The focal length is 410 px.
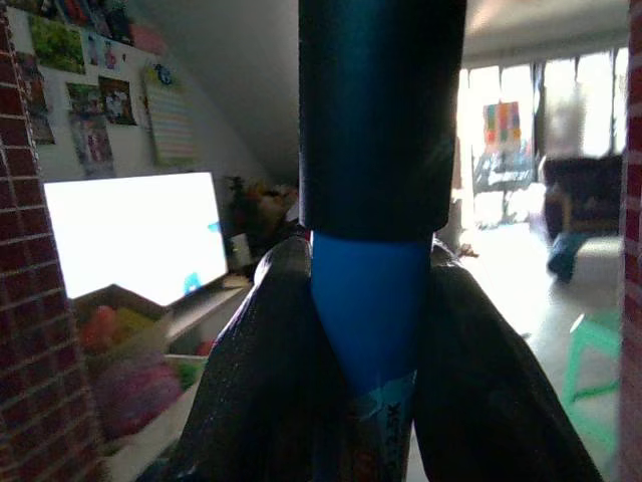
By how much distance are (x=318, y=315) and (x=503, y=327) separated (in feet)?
0.098

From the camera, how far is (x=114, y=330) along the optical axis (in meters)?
1.131

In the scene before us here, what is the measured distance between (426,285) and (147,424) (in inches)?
41.86

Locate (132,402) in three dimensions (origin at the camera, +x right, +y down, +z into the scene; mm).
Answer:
(-432, 378, 927)

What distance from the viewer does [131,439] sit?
0.896m

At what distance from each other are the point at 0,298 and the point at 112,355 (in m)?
0.418

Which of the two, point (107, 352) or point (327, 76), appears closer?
point (327, 76)

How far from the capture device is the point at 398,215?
2.36 inches

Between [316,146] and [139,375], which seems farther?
[139,375]

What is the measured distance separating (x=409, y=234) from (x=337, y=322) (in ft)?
0.061

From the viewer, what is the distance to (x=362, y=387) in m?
0.069

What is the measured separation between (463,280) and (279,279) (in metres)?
0.033

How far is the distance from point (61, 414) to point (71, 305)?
0.184 meters

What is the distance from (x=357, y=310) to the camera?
0.064 m

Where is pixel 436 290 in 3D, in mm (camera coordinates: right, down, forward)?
(20, 10, 72)

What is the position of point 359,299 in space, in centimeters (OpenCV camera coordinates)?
(0.6, 1.0, 6.4)

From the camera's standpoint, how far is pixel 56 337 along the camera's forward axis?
70.3 cm

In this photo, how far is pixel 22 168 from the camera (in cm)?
67.2

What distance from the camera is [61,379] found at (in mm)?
706

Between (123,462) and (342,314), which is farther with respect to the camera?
(123,462)

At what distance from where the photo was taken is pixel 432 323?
69 millimetres
